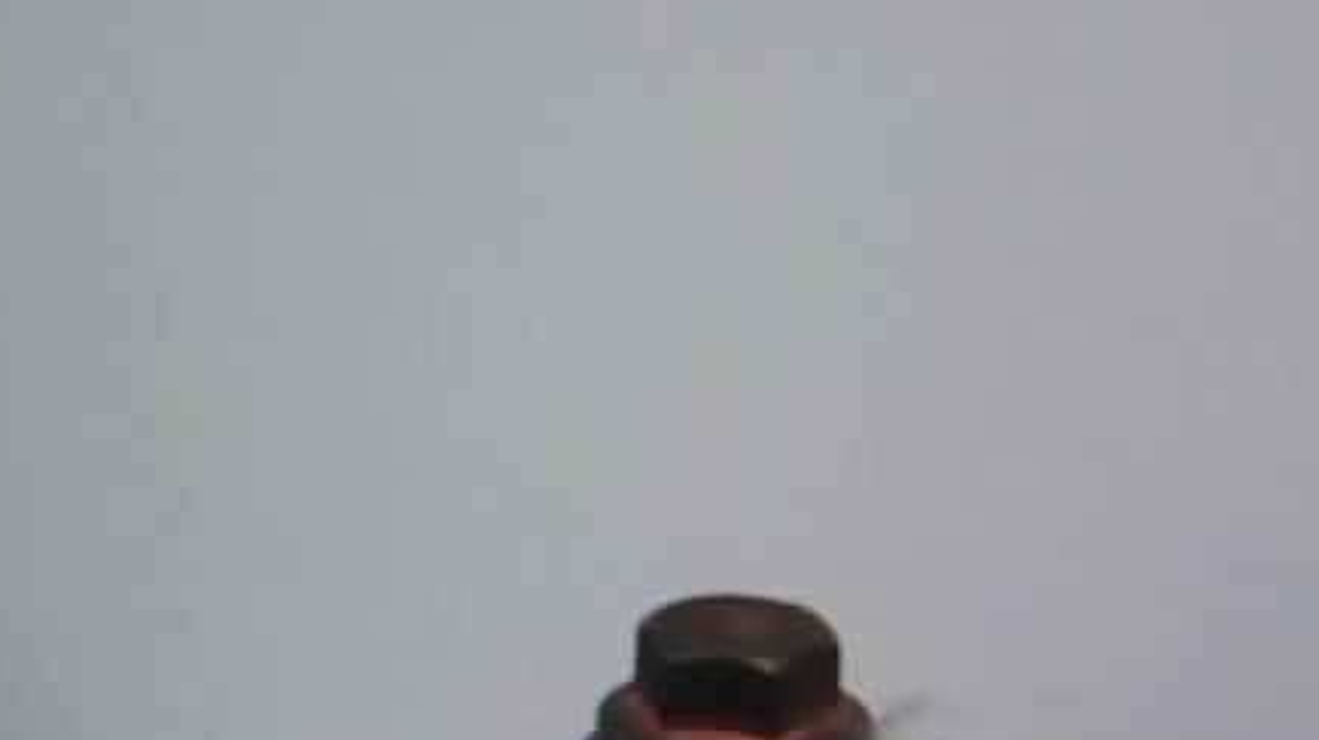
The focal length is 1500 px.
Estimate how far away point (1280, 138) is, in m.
0.537
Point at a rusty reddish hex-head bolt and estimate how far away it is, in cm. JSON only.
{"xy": [741, 662], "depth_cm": 10.3}
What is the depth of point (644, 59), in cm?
58.5
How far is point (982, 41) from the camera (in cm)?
55.1
